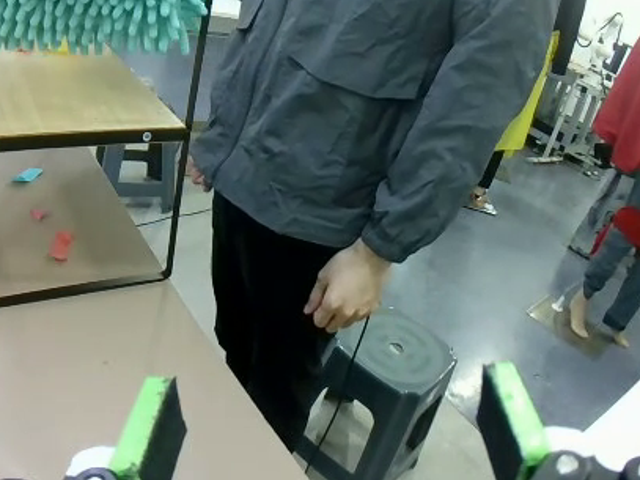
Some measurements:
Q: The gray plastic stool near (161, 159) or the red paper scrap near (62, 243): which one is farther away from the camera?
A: The gray plastic stool.
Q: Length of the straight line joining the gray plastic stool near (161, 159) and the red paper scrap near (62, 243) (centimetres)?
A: 194.6cm.
